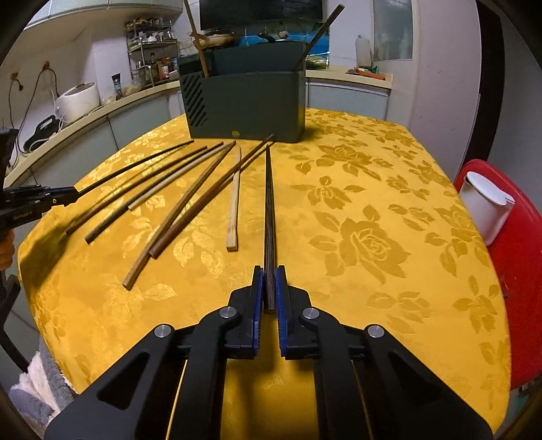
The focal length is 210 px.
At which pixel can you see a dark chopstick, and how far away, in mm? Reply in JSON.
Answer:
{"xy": [269, 216], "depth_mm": 176}

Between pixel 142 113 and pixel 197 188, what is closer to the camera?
pixel 197 188

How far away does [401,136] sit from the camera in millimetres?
363

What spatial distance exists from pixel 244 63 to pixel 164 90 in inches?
38.47

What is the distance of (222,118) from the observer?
314 millimetres

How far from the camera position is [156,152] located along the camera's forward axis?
0.32 metres

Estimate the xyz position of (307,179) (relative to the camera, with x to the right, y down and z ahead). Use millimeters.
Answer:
(43, -48, 228)

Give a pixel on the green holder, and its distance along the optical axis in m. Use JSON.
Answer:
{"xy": [244, 101], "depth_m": 0.282}

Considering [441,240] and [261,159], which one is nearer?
[441,240]

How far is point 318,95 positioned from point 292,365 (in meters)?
1.02

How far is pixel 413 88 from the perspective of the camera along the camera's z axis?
480mm

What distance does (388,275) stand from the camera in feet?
0.43

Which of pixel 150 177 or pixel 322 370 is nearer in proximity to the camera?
pixel 322 370

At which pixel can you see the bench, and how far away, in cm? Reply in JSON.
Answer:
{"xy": [373, 237], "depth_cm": 16.1}

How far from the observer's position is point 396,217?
0.583 ft

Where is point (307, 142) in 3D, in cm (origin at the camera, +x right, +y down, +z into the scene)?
(6.1, -12.6, 31.1)

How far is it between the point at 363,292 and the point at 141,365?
13.2cm

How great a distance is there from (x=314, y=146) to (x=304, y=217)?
165 mm

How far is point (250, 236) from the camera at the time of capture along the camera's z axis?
6.61 inches

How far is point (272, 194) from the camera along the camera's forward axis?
0.669ft
